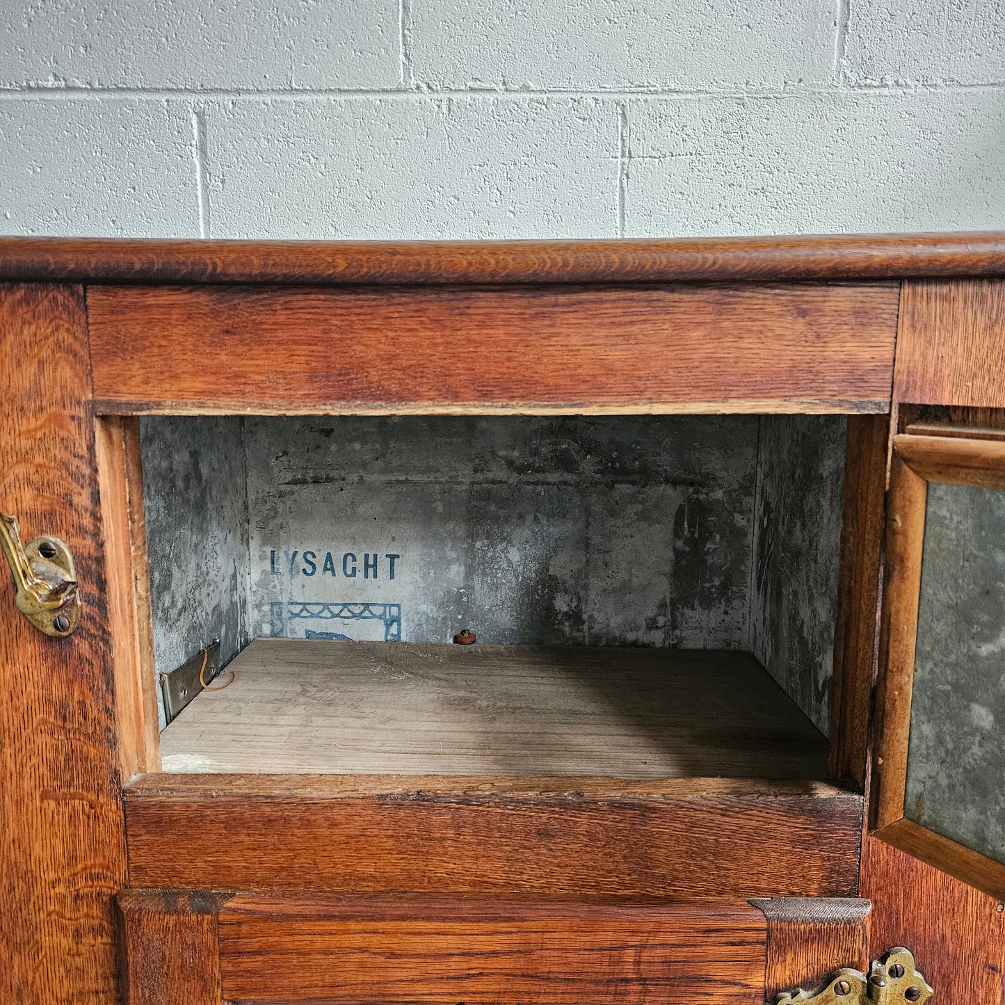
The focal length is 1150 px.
What would the wooden shelf measure tip to tip? Answer: ~49.6 cm
What's the camera's distance to the wooden shelf? Answer: ~88.9 cm
The concrete block at (414, 168) — how long is it? Answer: ~36.7 cm
How far away does the concrete block at (414, 168) sit from the point where this was shot? Answer: ~103.6 cm
